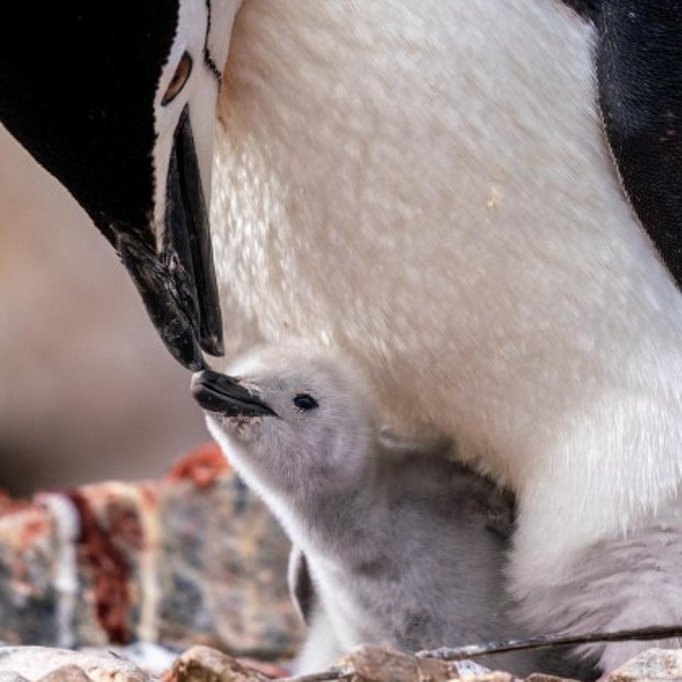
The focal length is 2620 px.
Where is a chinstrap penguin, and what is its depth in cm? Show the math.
Location: (363, 510)
Edge pixels: (236, 367), (513, 669)
Size in pixels = sqrt((513 - 236)^2 + (669 - 367)^2) = 410 px
True size: about 12.5 cm
Depth = focal length * true size / size in pixels = 2620 * 12.5 / 410 = 79.9 cm
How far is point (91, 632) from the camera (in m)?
1.035
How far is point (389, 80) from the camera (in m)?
0.724
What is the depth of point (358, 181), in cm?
73.6
